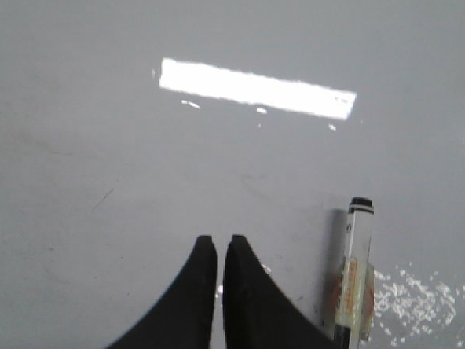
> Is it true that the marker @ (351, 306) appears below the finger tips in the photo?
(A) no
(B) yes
B
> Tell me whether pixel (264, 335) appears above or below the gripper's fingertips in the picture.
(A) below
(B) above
A
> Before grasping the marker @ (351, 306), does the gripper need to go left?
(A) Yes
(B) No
B
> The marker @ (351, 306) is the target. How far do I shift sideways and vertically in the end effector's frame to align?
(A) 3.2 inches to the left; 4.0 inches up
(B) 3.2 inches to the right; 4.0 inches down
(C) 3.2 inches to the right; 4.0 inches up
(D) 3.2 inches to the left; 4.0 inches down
B
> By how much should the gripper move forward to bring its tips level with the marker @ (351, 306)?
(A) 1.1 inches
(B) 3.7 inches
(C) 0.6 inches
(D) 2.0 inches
B
